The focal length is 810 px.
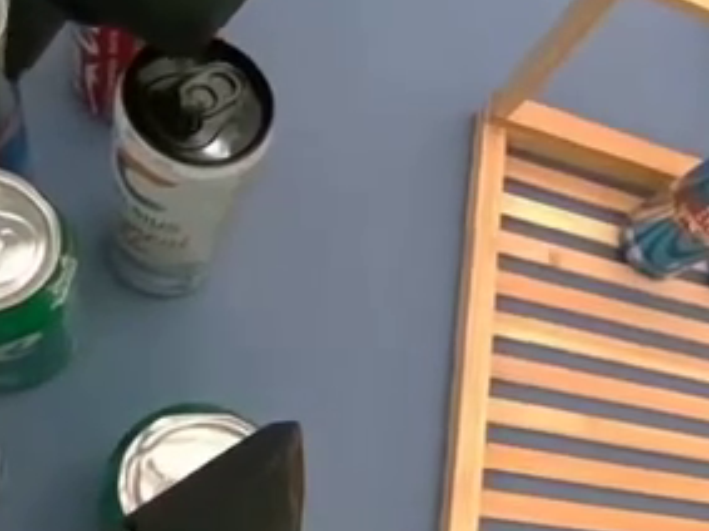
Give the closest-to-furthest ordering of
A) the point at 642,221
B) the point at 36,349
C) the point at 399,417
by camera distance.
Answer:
the point at 36,349
the point at 399,417
the point at 642,221

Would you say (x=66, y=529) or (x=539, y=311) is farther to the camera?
(x=539, y=311)

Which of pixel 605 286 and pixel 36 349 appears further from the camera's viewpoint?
pixel 605 286

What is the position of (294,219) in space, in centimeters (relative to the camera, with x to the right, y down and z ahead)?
(-3.2, -2.6, 47.7)

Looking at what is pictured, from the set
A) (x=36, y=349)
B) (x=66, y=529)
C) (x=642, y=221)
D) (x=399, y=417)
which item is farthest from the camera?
(x=642, y=221)

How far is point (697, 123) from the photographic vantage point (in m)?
0.603

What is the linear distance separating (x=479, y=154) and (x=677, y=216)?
0.424 ft

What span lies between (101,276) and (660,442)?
342 millimetres

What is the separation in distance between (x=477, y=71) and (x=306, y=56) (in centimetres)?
11.9

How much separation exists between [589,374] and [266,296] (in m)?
0.204

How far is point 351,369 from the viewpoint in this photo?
1.490 ft

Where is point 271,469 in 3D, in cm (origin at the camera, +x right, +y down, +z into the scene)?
(-0.9, 2.2, 8.9)

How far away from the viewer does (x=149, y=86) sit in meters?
0.308

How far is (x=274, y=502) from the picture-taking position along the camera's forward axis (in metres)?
0.090

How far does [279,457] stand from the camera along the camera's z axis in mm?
92

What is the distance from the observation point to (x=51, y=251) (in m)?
0.305

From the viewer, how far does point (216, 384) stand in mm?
429

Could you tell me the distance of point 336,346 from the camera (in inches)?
17.95

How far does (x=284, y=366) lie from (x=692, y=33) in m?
0.439

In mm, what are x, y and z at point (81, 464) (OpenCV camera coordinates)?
(-127, 94, 394)

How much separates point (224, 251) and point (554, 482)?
0.754 feet

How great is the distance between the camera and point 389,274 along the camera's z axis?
19.00 inches
